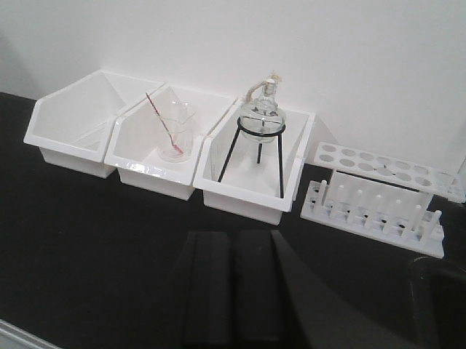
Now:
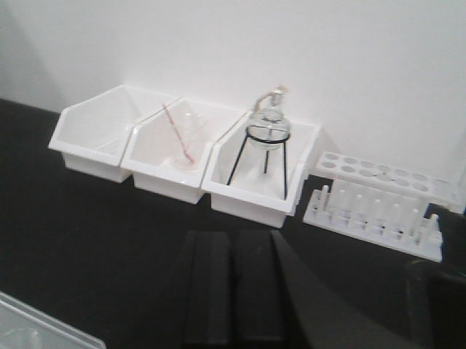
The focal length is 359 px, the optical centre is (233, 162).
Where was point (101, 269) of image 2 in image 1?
[87, 280]
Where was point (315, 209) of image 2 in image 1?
[313, 202]
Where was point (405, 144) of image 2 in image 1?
[404, 132]
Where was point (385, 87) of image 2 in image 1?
[386, 73]
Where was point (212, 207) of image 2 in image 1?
[205, 204]
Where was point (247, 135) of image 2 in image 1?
[240, 127]
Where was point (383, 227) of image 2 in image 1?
[383, 222]
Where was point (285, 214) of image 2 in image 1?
[282, 211]
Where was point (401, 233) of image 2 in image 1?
[402, 227]
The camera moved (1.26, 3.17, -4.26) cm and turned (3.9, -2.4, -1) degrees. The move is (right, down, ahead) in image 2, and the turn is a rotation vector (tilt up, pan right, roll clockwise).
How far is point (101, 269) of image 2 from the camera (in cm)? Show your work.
Same point in image 1: (87, 280)
Lens distortion: small
Without the rotation = (87, 280) rotated by (-3.9, 2.4, 1) degrees = (99, 303)
Shift in y = 303 - 269 = 34 px
Pixels from centre = 303 - 162 = 141 px
Depth = (focal length * move down - pixels from centre * move ahead) / shift = (359 * 3.17 - 141 * (-4.26)) / 34 = (1138.03 - (-600.66)) / 34 = 1738.69 / 34 = 51.1 cm
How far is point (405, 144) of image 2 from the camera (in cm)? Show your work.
Same point in image 1: (404, 132)
Lens distortion: small
Without the rotation = (404, 132) rotated by (-3.9, 2.4, 1) degrees = (423, 159)
Shift in x = 423 - 405 = 18 px
Pixels from centre = 423 - 233 = 190 px
Depth = (focal length * move right - pixels from centre * move ahead) / shift = (359 * 1.26 - 190 * (-4.26)) / 18 = (452.34 - (-809.4)) / 18 = 1261.74 / 18 = 70.1 cm
